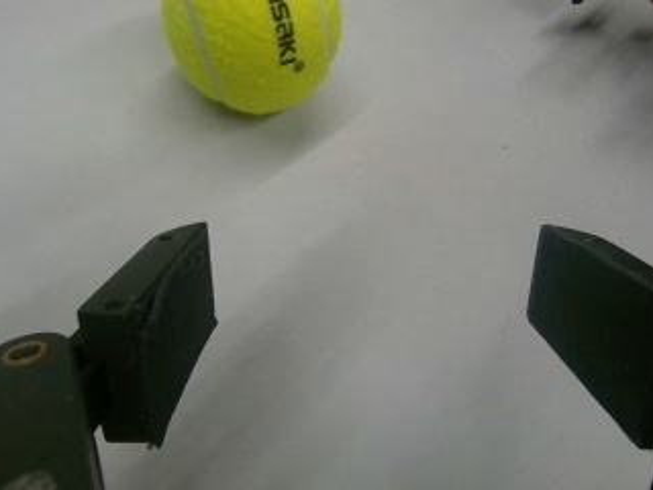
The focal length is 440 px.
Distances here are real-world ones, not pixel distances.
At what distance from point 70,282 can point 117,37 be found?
0.12m

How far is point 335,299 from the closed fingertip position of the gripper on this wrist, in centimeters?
4.7

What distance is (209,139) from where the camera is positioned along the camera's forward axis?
0.18m

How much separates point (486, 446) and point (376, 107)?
149 millimetres

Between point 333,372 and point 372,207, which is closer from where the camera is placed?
point 333,372

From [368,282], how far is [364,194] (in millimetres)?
39

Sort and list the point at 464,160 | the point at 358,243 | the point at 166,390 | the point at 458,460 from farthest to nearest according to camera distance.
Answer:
the point at 464,160, the point at 358,243, the point at 458,460, the point at 166,390

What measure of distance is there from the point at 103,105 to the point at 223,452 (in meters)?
0.14

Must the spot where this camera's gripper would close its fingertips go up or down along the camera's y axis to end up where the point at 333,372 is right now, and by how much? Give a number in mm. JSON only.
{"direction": "down", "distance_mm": 35}

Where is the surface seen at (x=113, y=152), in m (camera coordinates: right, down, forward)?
(-0.079, -0.035, 0.164)

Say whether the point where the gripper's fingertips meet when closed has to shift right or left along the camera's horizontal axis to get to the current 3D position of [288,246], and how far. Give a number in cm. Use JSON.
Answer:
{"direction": "left", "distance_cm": 2.4}

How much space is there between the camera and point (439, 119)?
0.707 ft

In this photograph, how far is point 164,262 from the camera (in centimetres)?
7.9

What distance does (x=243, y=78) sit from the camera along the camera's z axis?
0.493ft

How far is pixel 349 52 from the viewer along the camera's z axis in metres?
0.22

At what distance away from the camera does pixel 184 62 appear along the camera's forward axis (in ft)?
0.51

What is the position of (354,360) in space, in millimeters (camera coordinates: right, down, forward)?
(9, 39, 148)

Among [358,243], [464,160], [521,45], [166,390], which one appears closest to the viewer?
[166,390]

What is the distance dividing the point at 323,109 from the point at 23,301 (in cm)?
13.7

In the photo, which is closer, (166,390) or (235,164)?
(166,390)

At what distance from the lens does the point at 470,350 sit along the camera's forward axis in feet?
0.52

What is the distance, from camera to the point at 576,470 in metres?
0.15

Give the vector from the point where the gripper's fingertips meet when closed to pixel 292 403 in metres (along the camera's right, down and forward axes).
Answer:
(-0.021, 0.043, 0.024)

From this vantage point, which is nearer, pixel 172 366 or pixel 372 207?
pixel 172 366

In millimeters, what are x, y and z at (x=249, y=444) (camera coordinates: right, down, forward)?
(-22, 58, 129)

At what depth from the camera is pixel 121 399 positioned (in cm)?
6.8

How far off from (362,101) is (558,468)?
0.546ft
